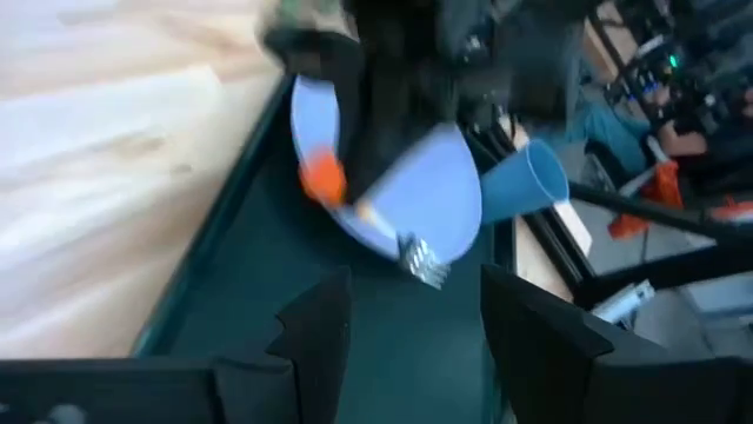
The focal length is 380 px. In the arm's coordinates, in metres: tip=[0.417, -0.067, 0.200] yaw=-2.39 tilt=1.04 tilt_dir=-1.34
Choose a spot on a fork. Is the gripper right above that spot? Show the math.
Fork: pixel (371, 218)
Going straight down, the gripper lands at: (192, 360)
Offset right in the picture ≈ 0.129 m
Offset up in the picture ≈ 0.141 m
Picture right, in the arm's axes = (cos(yaw), sin(yaw)) = (cos(-2.39), sin(-2.39)) = (-0.731, -0.683)
Picture up, in the arm's axes = (-sin(yaw), cos(yaw)) = (0.683, -0.731)
Move = offset right · picture right + offset up · picture up = 0.129 · (-0.731, -0.683) + 0.141 · (0.683, -0.731) = (0.002, -0.191) m
New position = tip + move = (0.417, -0.067) + (0.002, -0.191) = (0.419, -0.258) m
Length of the move = √(0.002² + (-0.191)²) = 0.191 m
Lined up (within 0.02 m)? 0.191 ≥ 0.02, so no
